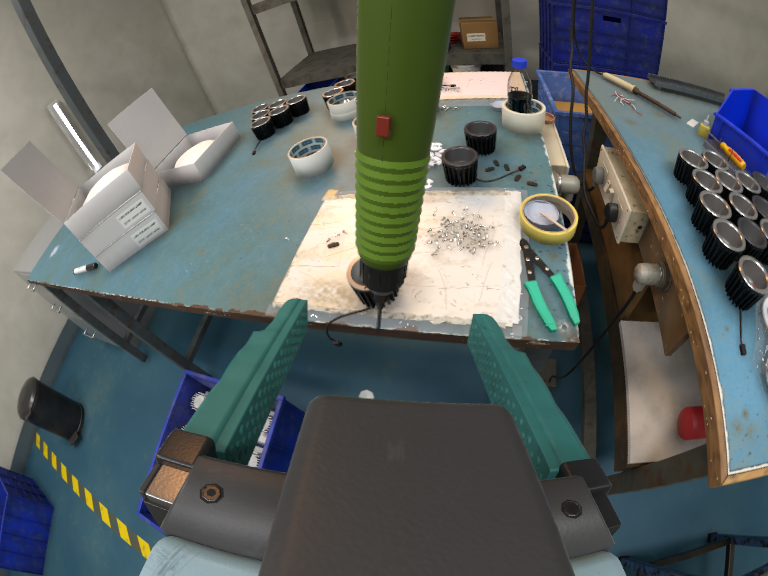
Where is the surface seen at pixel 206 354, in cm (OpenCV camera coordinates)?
(-80.6, 30.2, 139.6)

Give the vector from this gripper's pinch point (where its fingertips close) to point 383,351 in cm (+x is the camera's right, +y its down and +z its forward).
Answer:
(-0.5, 21.5, 107.2)

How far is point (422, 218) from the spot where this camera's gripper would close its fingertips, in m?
0.36

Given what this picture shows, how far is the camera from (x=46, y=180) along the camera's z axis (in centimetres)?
48.8

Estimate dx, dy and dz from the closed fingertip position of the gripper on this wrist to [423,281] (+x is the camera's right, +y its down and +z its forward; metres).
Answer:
(0.048, -0.025, 0.269)

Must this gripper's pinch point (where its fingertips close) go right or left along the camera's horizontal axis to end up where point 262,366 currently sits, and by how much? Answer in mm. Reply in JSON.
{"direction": "left", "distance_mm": 43}

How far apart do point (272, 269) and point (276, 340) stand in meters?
0.41

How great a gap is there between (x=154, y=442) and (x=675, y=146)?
1995mm

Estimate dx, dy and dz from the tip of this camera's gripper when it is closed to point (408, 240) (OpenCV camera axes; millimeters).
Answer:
(11, -44, 24)

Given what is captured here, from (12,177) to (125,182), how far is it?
0.28m

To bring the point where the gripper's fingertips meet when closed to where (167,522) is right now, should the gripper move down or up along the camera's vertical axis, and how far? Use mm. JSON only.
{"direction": "down", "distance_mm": 23}

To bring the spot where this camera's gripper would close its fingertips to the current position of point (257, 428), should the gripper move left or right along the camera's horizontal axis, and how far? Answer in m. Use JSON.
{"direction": "left", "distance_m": 0.041}

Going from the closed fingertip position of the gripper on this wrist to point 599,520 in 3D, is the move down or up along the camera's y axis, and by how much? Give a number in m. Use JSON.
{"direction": "down", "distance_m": 0.028}

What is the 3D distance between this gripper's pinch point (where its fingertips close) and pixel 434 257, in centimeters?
30.1

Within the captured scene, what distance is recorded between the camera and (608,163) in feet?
1.80

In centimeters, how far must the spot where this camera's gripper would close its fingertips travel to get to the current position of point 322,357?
116.0

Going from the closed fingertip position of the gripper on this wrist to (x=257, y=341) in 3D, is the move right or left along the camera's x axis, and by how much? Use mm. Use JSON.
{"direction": "left", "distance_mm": 50}

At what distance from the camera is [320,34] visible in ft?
7.06

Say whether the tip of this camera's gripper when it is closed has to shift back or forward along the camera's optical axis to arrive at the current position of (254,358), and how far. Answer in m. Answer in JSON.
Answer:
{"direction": "back", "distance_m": 0.059}

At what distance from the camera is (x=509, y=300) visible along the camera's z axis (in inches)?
15.49
